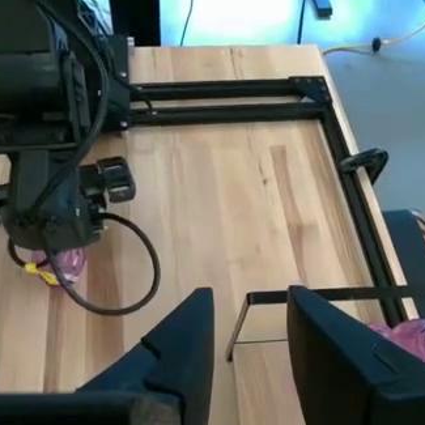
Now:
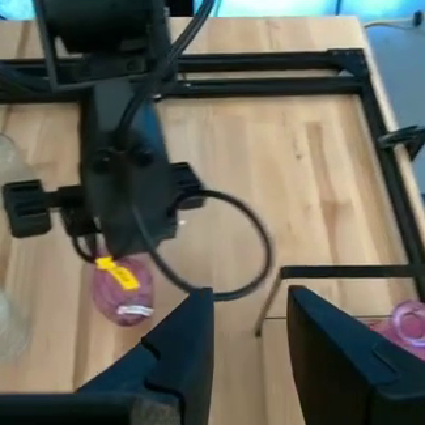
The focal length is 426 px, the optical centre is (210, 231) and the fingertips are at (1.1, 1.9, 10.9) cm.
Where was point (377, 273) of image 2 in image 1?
[342, 296]
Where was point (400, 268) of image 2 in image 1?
[365, 290]
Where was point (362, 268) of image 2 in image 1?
[327, 291]
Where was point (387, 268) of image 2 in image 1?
[352, 291]
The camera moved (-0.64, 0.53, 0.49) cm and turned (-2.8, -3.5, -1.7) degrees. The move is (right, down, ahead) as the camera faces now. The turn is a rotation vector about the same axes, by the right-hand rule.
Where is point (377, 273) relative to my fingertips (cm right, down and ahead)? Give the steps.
Same point in image 1: (342, 296)
Lens distortion: small
Corrected for the turn = (342, 296) rotated by (2.8, 3.5, 1.7) degrees = (368, 280)
Shift in x = 368 − 377 = -9 px, too small to triangulate
Depth ≈ 33.2 cm
Right of the camera = (x − centre x) × depth / focal length = (377 − 210) × 33.2 / 426 = 13.0 cm
Down from the camera = (y − centre y) × depth / focal length = (273 − 231) × 33.2 / 426 = 3.3 cm
Offset = (right, down, depth) − fingertips = (13.0, 3.3, 33.2) − (1.1, 1.9, 10.9) = (11.9, 1.4, 22.3) cm
Between the fingers? no
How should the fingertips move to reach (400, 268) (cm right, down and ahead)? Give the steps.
Same point in image 1: (365, 290)
Lens distortion: small
Corrected for the turn = (365, 290) rotated by (2.8, 3.5, 1.7) degrees = (393, 275)
Shift in x = 393 − 400 = -7 px, too small to triangulate
Depth ≈ 33.4 cm
Right of the camera ≈ 15.1 cm
Down from the camera ≈ 2.9 cm
Offset = (right, down, depth) − fingertips = (15.1, 2.9, 33.4) − (1.1, 1.9, 10.9) = (14.0, 1.0, 22.5) cm
Between the fingers? no
